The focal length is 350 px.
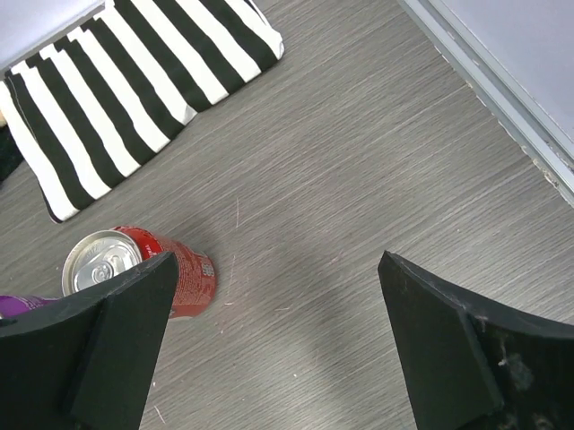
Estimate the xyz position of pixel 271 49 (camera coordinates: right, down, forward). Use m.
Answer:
(-0.010, -0.162, 0.335)

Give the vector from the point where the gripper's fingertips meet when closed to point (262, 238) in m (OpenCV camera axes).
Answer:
(-0.015, 0.000, 0.165)

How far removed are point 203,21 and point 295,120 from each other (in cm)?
15.3

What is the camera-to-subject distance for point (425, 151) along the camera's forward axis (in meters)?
0.305

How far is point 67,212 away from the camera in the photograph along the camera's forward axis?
0.341m

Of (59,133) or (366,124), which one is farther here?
(59,133)

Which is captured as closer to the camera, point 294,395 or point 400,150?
point 294,395

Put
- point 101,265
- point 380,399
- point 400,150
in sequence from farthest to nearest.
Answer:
1. point 400,150
2. point 380,399
3. point 101,265

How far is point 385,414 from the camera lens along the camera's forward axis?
266 millimetres

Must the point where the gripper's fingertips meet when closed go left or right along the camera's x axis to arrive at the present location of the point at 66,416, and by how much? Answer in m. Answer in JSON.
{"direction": "left", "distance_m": 0.045}

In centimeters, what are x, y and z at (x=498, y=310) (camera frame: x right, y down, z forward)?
(5.3, 2.2, 8.5)

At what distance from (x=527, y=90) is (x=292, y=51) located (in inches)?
8.36

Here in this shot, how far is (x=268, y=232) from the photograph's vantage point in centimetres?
31.5

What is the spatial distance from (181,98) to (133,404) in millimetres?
298

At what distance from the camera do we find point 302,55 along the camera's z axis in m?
0.347

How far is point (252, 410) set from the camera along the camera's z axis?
0.284m

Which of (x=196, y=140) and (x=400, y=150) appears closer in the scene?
(x=400, y=150)

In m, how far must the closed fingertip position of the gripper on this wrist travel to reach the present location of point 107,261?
0.120

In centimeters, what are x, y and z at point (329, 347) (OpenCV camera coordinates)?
(3.8, 10.4, 28.4)

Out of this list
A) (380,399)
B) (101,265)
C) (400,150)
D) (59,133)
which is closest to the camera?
(101,265)

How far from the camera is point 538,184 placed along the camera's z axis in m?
0.281

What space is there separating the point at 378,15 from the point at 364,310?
11.04 inches

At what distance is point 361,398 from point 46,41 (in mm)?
510

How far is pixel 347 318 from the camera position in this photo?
11.28 inches

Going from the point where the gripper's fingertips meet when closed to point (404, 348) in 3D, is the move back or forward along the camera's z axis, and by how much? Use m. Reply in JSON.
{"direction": "back", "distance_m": 0.028}

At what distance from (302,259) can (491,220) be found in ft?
0.512

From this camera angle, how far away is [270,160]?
330 millimetres
